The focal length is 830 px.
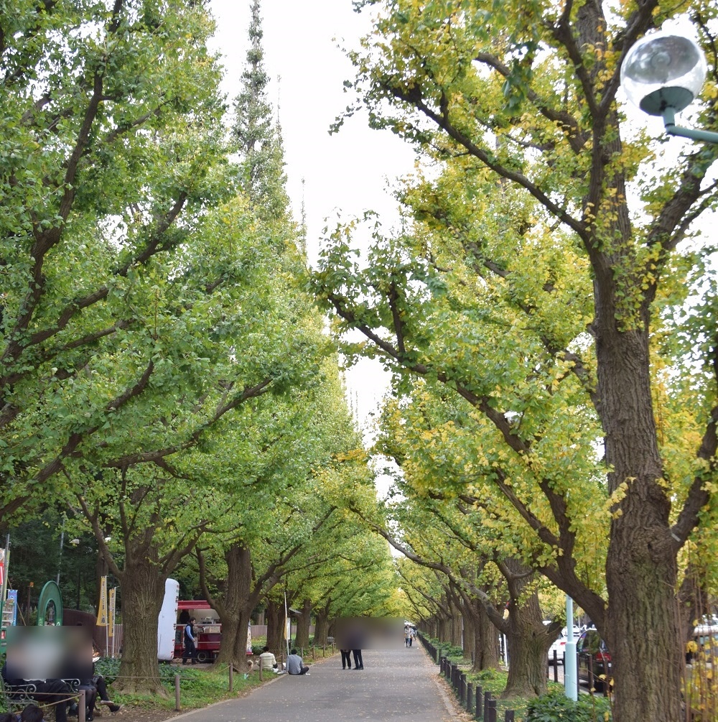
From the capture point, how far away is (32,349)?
31.6 feet

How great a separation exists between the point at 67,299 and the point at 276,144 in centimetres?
2187

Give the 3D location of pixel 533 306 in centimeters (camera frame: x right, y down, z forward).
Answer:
(218, -68, 1035)

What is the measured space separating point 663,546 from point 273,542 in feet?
69.6

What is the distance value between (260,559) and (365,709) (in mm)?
11402

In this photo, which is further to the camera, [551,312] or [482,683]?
[482,683]

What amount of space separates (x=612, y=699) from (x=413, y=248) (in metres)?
5.78

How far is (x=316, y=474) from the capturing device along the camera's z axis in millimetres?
23547

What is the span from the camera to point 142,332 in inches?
369

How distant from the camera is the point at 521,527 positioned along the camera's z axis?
918 cm

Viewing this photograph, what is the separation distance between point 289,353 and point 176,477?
2800mm

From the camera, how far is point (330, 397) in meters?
30.0

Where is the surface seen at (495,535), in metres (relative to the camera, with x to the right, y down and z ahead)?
(2.18, 2.80, 13.28)

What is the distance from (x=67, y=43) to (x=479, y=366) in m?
5.96

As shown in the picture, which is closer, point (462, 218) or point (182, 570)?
point (462, 218)

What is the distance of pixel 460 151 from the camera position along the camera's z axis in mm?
9102

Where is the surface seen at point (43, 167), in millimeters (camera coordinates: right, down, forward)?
(-3423, -2095, 8992)

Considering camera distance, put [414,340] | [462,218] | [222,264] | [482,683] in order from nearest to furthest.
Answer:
[414,340] → [462,218] → [222,264] → [482,683]

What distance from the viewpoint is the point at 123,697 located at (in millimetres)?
16875

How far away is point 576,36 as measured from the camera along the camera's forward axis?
6.40 metres

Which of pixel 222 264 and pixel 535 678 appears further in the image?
pixel 535 678

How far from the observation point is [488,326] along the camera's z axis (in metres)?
11.6

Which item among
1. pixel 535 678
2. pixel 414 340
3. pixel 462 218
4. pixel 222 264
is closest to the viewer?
pixel 414 340
